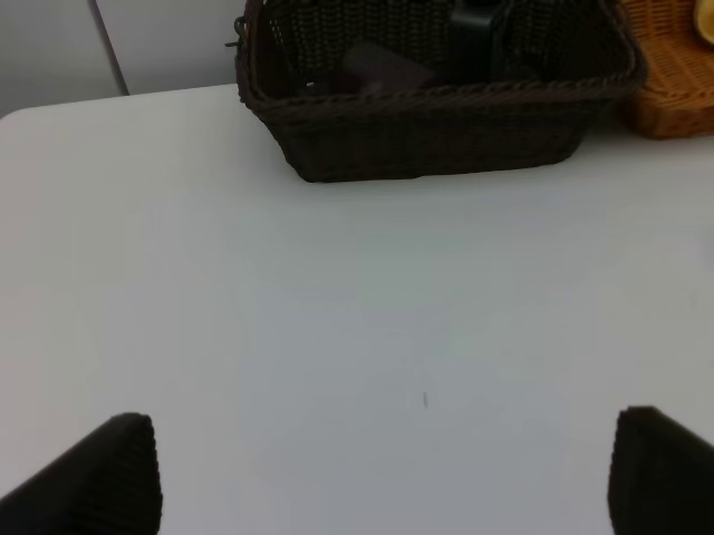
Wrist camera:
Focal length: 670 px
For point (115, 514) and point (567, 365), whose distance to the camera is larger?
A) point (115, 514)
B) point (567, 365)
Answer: B
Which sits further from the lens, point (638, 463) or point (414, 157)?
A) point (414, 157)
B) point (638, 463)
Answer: A
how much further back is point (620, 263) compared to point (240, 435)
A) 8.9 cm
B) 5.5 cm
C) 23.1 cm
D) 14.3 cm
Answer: A
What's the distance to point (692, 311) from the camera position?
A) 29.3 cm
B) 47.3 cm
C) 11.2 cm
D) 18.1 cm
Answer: B
